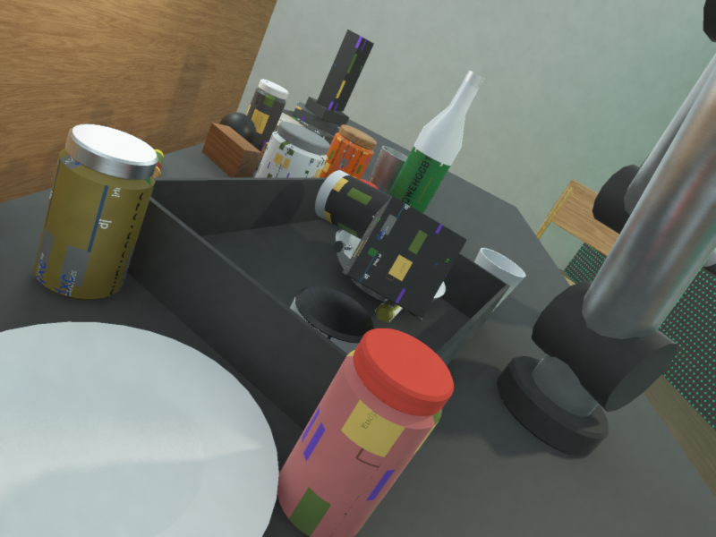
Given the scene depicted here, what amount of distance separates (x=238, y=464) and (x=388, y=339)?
12.6 cm

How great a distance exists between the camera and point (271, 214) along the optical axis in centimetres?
64.5

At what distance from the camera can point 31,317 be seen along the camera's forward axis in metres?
0.345

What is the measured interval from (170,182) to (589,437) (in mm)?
492

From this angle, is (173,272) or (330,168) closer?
(173,272)

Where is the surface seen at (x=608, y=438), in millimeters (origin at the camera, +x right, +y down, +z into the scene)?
(303, 207, 590)

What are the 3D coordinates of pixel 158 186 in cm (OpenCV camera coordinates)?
(-18.6, -7.6, 45.5)

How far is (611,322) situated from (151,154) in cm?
43.9

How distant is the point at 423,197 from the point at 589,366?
18.24 inches

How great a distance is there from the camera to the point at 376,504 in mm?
293

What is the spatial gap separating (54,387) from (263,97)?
0.701m

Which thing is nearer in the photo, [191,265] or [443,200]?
[191,265]

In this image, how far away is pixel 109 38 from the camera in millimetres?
980

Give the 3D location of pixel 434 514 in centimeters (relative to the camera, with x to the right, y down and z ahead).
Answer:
(5.7, 18.2, 36.1)

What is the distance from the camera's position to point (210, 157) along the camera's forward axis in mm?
783

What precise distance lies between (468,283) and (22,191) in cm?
87.3

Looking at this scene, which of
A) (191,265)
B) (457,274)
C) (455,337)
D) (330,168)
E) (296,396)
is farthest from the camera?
(330,168)

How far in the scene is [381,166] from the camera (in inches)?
36.53

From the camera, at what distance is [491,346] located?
0.665m

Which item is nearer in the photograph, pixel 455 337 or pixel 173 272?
pixel 173 272

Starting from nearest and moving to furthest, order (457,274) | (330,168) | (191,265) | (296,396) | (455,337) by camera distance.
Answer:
(296,396)
(191,265)
(455,337)
(457,274)
(330,168)

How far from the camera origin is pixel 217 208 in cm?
54.4

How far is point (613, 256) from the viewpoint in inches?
18.45
